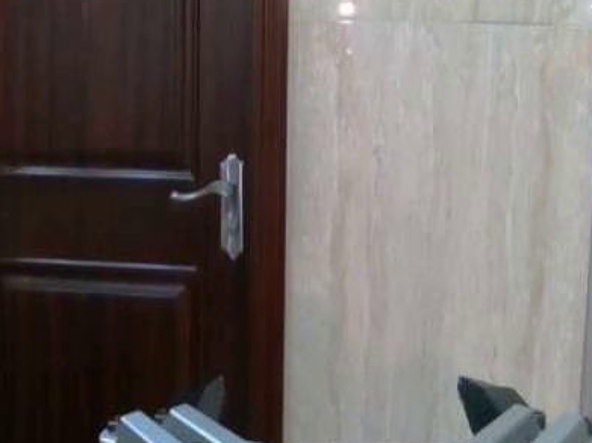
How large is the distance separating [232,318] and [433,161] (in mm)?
448

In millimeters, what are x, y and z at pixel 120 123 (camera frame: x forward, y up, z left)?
(972, 145, 339)

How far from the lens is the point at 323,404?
854 millimetres

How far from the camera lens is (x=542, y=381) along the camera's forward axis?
2.610 ft

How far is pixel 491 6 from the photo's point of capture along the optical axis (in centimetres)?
76.5

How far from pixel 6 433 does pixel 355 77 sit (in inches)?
35.37

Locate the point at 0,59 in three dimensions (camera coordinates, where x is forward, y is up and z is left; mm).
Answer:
(990, 240, 580)

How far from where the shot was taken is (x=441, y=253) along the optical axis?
2.638 feet

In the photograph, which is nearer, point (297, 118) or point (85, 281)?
point (297, 118)

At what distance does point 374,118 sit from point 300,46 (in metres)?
0.153

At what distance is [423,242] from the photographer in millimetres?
808

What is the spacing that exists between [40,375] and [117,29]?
551 mm

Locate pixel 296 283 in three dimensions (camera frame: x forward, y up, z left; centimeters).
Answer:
(84.5, -8.0, -0.4)

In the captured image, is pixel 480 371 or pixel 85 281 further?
pixel 85 281

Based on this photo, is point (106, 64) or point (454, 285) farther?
point (106, 64)

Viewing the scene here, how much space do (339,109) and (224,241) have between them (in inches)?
11.99

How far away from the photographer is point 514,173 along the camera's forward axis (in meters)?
0.778

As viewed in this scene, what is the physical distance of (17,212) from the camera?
1.005m

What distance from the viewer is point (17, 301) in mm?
1017

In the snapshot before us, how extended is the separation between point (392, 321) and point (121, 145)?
57.9 cm

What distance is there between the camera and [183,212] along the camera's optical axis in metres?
0.967
